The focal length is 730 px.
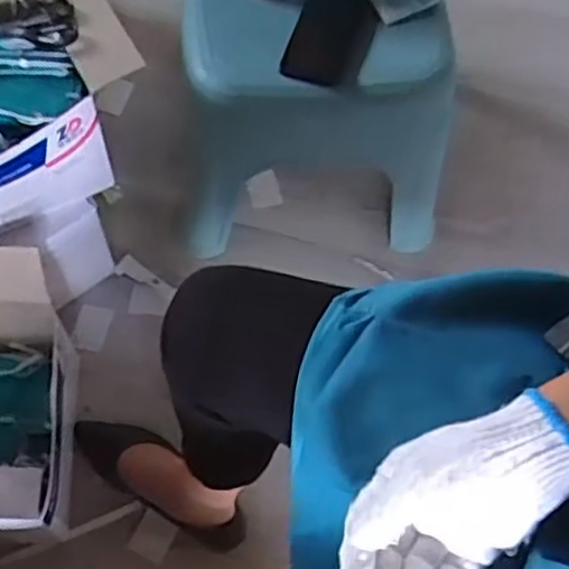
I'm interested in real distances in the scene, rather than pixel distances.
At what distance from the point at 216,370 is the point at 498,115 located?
988 millimetres

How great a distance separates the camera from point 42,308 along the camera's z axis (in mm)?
920

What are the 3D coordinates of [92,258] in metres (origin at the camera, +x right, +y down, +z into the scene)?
(-0.283, -0.038, 1.070)

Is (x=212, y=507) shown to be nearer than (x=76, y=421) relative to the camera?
Yes

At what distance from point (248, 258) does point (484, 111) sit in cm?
54.3

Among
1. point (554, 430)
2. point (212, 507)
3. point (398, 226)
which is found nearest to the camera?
point (554, 430)

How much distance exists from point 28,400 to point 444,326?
0.66 metres

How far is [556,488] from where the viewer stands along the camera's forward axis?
425 mm

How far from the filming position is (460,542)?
0.46 meters

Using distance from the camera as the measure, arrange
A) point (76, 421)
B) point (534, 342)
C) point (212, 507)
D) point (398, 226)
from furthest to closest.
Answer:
point (398, 226) → point (76, 421) → point (212, 507) → point (534, 342)

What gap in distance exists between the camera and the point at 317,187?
1223 mm

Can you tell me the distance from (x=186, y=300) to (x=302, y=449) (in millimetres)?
159

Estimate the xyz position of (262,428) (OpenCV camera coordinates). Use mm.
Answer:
(-19, 122, 616)

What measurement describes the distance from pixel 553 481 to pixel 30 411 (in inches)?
29.22

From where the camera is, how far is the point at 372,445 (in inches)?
20.00

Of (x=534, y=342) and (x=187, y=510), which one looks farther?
(x=187, y=510)

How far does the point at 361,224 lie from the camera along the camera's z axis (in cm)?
124.0

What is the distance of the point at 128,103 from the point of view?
1.28 m

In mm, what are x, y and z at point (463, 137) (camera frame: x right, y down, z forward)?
(327, -269, 1380)

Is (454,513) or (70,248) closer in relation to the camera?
(454,513)

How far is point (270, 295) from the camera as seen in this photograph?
60.5cm

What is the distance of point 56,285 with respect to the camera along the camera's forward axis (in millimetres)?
1058

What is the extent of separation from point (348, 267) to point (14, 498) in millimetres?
639
